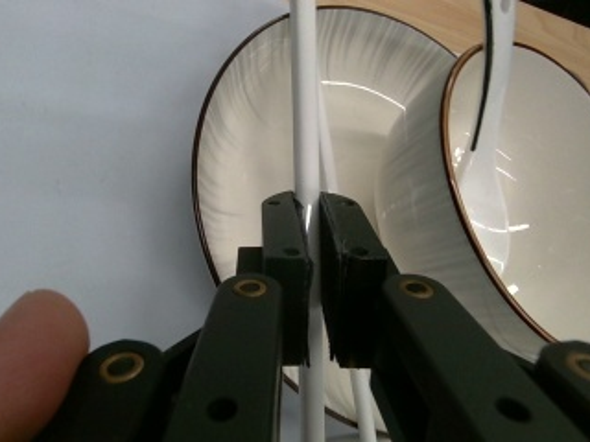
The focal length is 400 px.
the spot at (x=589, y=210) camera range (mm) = 176
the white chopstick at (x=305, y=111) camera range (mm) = 108
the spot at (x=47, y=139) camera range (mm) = 139
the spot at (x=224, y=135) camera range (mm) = 152
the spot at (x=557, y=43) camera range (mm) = 380
